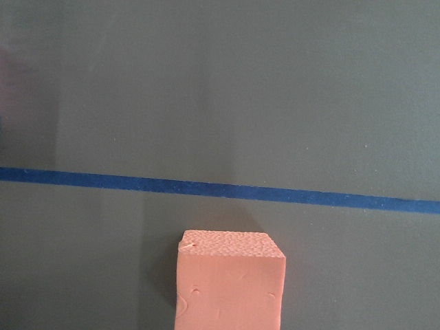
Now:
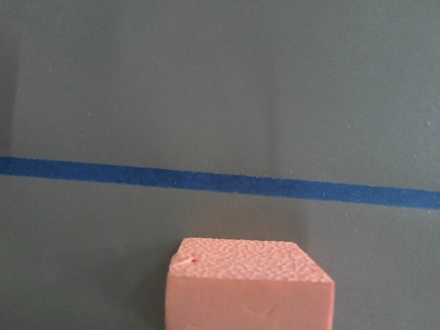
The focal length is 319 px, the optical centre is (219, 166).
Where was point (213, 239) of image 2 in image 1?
[207, 231]
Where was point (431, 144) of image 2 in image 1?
[367, 160]
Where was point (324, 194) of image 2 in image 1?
[288, 197]
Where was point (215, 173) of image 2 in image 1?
[208, 182]
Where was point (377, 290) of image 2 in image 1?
[326, 267]
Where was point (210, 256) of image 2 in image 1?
[205, 242]
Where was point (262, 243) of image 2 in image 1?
[243, 234]
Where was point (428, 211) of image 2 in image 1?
[364, 210]
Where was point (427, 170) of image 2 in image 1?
[364, 180]
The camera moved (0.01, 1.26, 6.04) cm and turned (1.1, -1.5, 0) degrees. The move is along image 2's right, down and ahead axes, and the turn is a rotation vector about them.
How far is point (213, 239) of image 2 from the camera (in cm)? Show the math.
In image 1: (207, 231)
Lens distortion: small
Without the rotation = (207, 231) rotated by (-1.1, 1.5, 0) degrees = (215, 237)
Shift in x = 215 - 213 = 2 px, too small to triangulate
Estimated depth ≈ 16.7 cm
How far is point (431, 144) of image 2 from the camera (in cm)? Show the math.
In image 1: (367, 160)
Lens distortion: small
Without the rotation = (367, 160) rotated by (-1.1, 1.5, 0) degrees = (377, 166)
Shift in x = 377 - 431 = -54 px
Pixels from centre = 377 - 219 = 158 px
Depth = (focal length * move right - pixels from centre * move ahead) / shift = (319 * 0.01 - 158 * 6.04) / (-54) = (3.19 - 954.32) / (-54) = -951.13 / (-54) = 17.6 cm
